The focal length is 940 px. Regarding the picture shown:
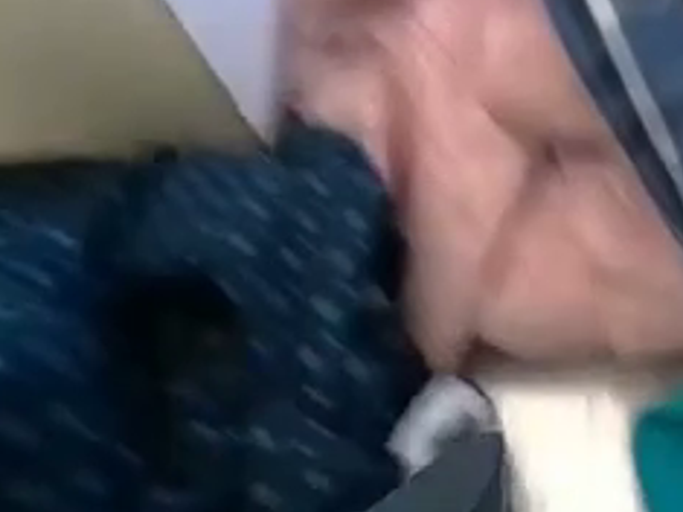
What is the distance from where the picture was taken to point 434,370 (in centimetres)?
31.0

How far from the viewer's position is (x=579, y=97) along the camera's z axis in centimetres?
26.8

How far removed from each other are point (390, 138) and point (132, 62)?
0.093 metres

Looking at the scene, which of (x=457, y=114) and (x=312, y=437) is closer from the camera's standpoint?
(x=312, y=437)

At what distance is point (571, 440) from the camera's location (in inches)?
12.02

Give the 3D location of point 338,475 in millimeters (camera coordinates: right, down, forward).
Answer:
(0, 57, 243)

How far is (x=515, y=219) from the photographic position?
307mm

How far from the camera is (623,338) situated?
0.291m

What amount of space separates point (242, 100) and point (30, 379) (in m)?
0.184

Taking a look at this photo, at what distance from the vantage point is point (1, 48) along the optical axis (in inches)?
13.47

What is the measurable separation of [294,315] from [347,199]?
46 mm

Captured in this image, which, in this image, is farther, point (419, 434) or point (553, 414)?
point (553, 414)

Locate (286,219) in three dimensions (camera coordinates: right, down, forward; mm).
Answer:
(-15, -10, 278)

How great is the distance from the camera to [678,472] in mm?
266

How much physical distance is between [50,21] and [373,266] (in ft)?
0.453

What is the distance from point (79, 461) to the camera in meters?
0.209

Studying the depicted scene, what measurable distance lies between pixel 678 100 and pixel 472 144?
0.274ft

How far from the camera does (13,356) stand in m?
0.209

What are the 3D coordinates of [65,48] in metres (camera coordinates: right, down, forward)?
(-0.090, -0.069, 0.340)

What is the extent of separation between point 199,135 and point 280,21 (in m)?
0.072

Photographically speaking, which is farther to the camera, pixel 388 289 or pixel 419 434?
pixel 388 289
